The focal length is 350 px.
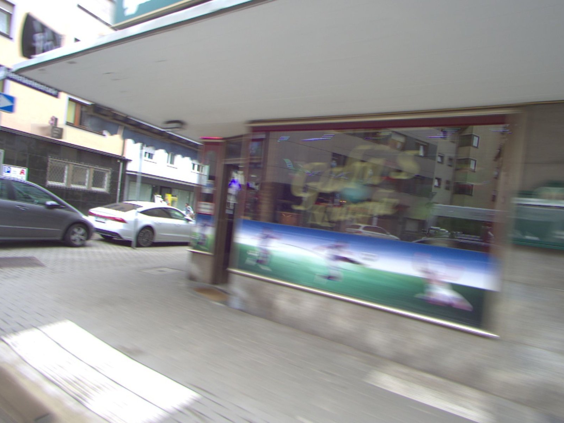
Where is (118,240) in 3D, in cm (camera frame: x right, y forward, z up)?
(-568, 1201, -97)

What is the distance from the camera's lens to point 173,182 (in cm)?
2682

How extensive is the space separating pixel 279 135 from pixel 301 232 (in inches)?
53.5

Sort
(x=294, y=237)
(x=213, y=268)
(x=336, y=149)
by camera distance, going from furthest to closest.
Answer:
(x=336, y=149) > (x=213, y=268) > (x=294, y=237)

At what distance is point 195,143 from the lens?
27.5 feet

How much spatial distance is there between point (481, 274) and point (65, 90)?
19.3ft

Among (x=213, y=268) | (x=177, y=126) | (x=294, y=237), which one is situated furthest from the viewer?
(x=213, y=268)

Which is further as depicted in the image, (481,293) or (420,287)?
(420,287)

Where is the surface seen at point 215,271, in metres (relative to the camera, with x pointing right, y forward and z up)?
(-1.18, 6.14, -1.03)

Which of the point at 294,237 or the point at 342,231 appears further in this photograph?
the point at 294,237

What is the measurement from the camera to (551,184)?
2.89 metres

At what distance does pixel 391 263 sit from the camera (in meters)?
3.62

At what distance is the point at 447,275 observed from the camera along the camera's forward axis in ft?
10.9

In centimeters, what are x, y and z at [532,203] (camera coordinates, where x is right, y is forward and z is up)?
(212, 296, 6)

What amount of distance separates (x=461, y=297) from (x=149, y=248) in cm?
980

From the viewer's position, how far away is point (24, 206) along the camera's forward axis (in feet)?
25.6

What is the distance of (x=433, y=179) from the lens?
313 inches

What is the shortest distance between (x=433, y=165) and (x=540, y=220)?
5310mm

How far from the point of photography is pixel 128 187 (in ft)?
76.4

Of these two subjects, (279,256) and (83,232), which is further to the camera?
(83,232)

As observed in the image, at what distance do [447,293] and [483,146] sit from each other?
138 centimetres

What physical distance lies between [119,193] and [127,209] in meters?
12.9

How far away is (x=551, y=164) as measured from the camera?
2951 mm
